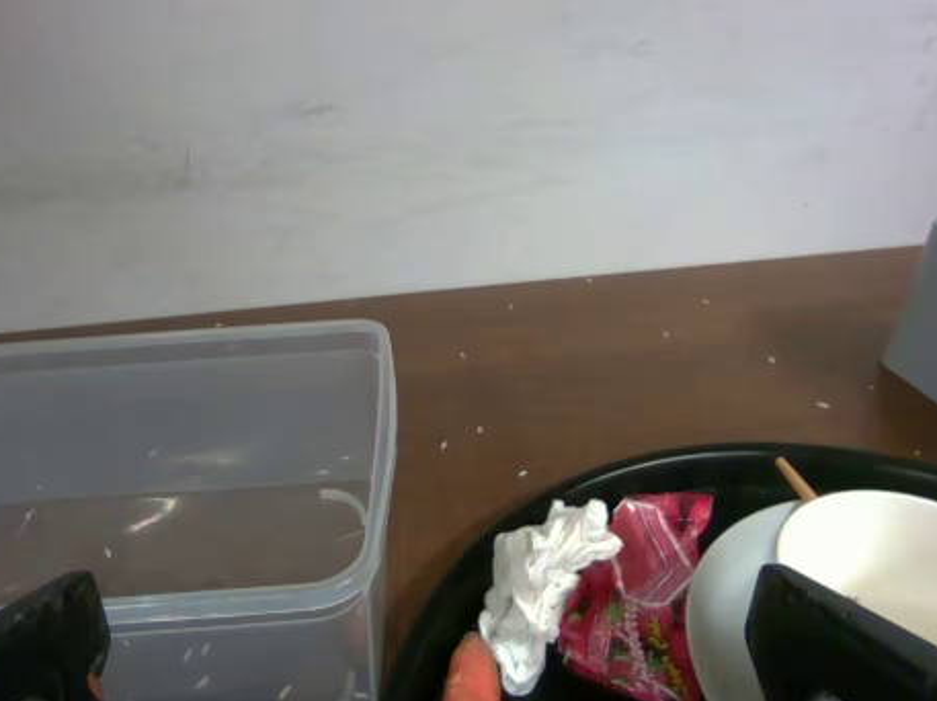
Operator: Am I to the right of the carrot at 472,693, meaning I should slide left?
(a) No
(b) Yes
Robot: a
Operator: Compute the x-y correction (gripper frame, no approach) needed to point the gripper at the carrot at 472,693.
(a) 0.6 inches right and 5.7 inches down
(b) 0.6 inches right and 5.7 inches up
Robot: a
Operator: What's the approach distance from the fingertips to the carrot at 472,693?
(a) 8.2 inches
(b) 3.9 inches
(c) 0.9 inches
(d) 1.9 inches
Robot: b
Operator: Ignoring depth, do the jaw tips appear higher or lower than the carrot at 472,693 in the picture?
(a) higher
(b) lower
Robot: a
